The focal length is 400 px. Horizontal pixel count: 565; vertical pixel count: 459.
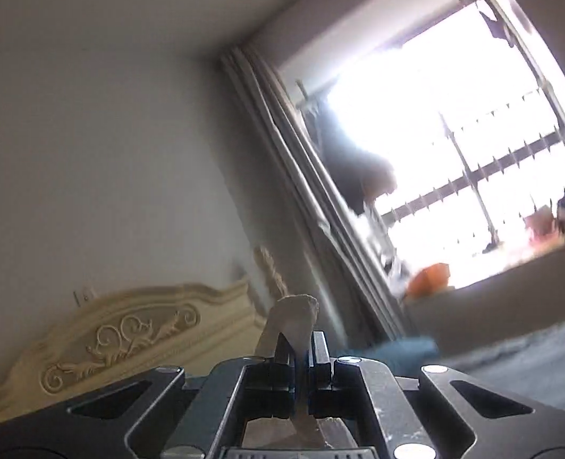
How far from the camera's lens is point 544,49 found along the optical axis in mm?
1564

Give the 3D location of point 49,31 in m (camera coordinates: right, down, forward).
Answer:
(-1.127, -0.955, 1.482)

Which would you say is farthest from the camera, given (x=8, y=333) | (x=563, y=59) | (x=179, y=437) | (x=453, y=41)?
(x=453, y=41)

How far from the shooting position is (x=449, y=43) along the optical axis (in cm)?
215.8

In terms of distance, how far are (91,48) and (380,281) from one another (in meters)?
2.009

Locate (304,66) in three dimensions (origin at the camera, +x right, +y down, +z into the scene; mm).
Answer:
(125, -1018, 2320)

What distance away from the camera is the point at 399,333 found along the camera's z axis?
2081 mm

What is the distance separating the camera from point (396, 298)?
6.964 feet

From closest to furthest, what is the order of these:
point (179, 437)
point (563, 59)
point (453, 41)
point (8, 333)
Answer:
point (179, 437) < point (8, 333) < point (563, 59) < point (453, 41)

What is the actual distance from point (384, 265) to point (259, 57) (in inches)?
58.52

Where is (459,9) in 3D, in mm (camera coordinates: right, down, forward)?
(1078, -1396, 2020)

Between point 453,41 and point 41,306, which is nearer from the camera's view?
point 41,306

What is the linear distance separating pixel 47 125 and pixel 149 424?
1783 mm

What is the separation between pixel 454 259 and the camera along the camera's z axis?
2.302 meters

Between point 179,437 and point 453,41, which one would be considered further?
point 453,41

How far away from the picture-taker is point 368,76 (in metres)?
2.465

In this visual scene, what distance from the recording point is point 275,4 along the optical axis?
205.4cm

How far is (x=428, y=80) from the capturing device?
229.1 centimetres

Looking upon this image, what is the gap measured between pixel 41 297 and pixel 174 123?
1.141 m

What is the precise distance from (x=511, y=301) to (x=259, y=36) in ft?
6.935

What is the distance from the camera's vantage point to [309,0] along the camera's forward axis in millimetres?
2048

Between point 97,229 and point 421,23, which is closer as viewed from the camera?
point 97,229

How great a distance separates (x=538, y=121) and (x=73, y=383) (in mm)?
2659
